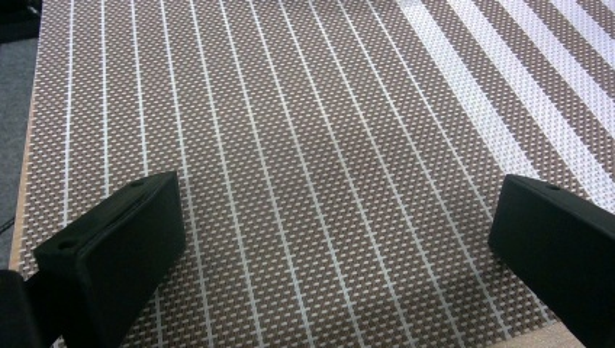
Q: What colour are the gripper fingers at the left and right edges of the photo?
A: The gripper fingers are black.
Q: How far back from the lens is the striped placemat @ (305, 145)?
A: 10.8 cm
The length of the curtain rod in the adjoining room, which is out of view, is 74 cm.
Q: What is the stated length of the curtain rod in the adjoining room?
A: The stated length of the curtain rod is 74 cm.
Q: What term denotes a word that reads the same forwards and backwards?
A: Such a word is called a palindrome.
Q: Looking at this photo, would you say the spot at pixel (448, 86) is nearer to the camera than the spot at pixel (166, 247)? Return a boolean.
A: false
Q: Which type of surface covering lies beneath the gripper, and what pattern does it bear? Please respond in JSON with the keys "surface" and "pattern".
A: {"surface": "woven mat", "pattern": "stripes"}
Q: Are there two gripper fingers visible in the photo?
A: Yes, there are two.
